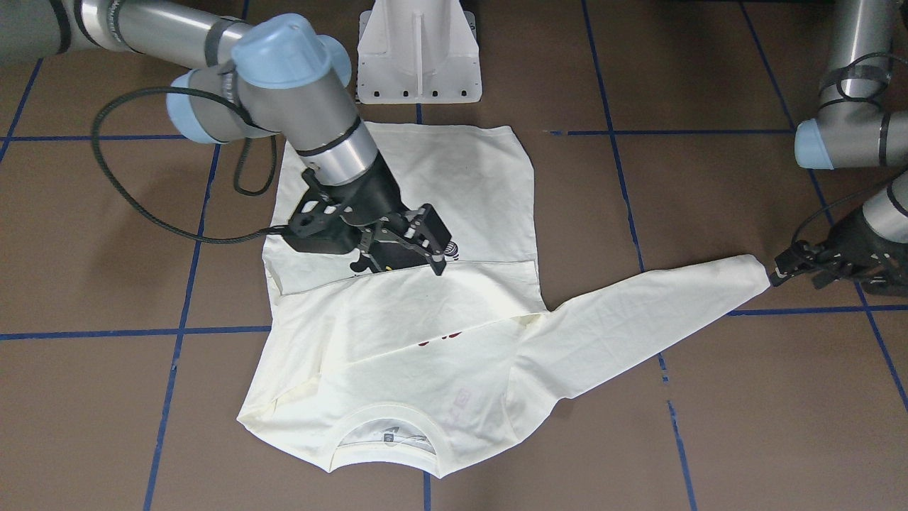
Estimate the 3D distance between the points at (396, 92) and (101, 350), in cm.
70.8
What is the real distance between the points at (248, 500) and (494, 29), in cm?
105.1
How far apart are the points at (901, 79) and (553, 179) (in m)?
0.89
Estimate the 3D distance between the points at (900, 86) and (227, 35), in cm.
141.1
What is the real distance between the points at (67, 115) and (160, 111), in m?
0.17
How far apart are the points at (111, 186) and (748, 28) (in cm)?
144.3
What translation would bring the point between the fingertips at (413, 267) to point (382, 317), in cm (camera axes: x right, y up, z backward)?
-6.9, -8.8, -18.9
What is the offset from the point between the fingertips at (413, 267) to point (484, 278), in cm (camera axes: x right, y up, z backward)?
10.4, -2.2, -20.9
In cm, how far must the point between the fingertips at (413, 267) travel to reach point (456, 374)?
23.9
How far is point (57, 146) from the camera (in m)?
0.95
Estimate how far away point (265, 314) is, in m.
0.82
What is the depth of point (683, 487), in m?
0.74
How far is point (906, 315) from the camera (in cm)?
88.3
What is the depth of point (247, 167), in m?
0.94
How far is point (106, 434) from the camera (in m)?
0.74
